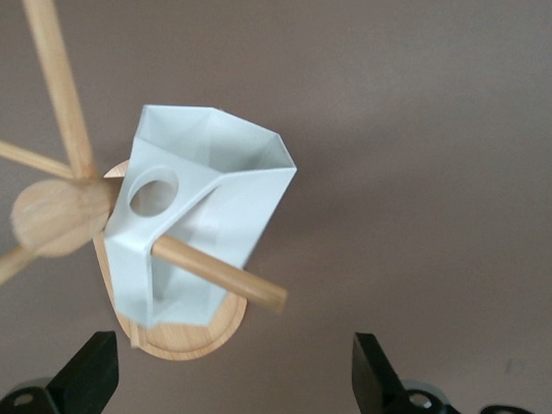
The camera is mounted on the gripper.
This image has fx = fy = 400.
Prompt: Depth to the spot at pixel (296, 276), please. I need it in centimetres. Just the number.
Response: 44.7

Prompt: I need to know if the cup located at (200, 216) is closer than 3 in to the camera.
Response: no

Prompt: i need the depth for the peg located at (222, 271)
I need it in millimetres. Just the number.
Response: 151

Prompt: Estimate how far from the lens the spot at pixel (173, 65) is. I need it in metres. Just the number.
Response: 0.400

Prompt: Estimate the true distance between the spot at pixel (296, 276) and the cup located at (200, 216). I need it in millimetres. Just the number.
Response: 286

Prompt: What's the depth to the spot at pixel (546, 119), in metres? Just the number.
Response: 0.499

